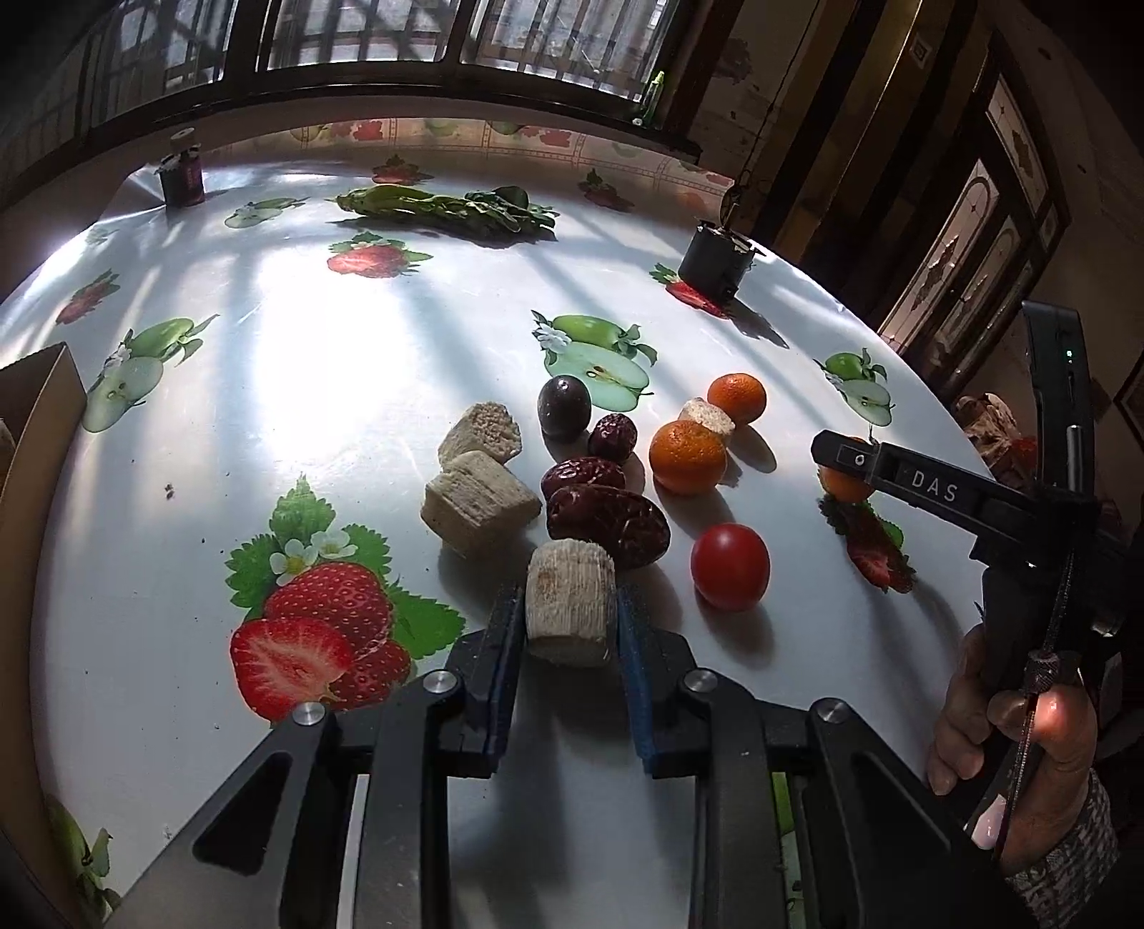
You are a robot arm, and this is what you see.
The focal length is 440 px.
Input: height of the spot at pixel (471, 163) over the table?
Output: 0.7 inches
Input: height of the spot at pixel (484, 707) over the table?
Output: 1.7 inches
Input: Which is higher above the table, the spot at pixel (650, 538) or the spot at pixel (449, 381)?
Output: the spot at pixel (650, 538)
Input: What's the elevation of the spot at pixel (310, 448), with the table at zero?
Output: 0.0 inches
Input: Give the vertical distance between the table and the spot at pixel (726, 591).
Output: 0.6 inches
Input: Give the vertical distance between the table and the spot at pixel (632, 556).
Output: 0.7 inches
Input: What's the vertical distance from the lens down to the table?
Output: 5.1 inches
